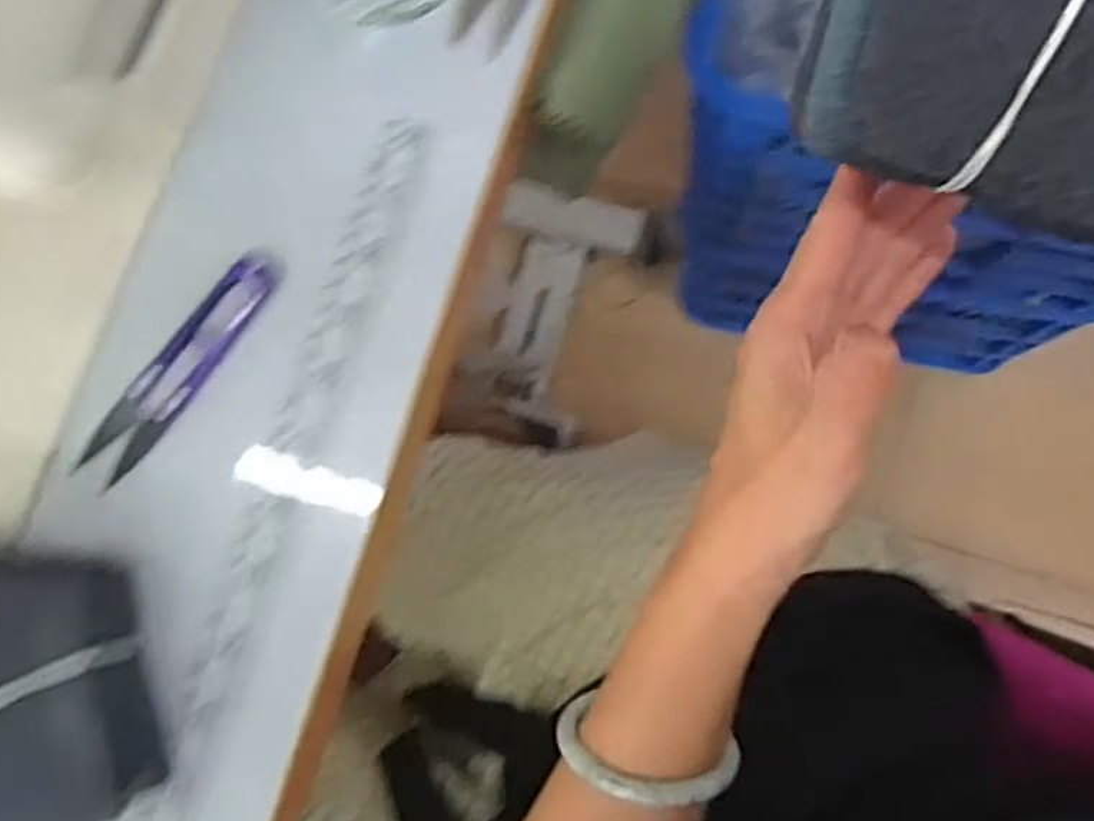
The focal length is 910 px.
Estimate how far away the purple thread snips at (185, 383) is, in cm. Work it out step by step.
Opposite edges: (265, 254), (83, 468)
Real span ≈ 10.8 cm
Apparent span = √((265 - 83)² + (468 - 254)²) = 281 px
Depth = focal length · real span / apparent span = 910 · 10.8 / 281 = 35.0 cm
